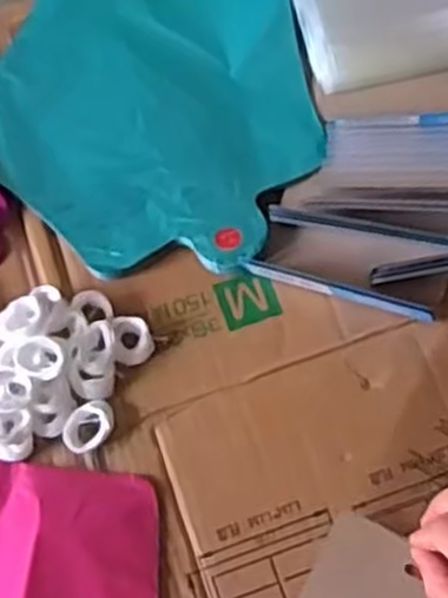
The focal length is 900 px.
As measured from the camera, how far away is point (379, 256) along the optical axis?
20.36 inches

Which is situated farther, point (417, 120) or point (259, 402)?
point (417, 120)

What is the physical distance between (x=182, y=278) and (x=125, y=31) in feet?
0.663

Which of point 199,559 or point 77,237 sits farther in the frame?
point 77,237

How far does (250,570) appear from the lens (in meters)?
0.470

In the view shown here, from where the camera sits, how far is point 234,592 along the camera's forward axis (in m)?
0.466

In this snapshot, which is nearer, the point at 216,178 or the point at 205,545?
the point at 205,545

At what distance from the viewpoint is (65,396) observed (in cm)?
51.3

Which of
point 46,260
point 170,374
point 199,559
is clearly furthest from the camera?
point 46,260

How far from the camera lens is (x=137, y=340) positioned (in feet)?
1.734

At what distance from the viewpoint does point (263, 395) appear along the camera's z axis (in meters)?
0.508

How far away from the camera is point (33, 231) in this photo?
0.587 meters

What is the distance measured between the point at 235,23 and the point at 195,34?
2.8 cm

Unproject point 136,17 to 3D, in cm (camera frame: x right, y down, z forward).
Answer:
(-5.8, -19.0, 65.8)

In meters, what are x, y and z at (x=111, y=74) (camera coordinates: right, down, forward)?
(-0.073, -0.147, 0.637)

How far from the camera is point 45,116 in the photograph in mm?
624

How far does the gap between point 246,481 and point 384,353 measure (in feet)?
0.355

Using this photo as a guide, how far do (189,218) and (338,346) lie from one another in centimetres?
12.3

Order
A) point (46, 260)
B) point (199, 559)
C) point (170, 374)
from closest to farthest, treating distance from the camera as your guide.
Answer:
point (199, 559), point (170, 374), point (46, 260)

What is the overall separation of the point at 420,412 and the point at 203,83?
0.266 meters

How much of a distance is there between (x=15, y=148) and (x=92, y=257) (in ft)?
0.329

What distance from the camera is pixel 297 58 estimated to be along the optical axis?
607 mm

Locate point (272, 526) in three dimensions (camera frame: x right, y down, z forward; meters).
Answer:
(0.026, 0.123, 0.477)
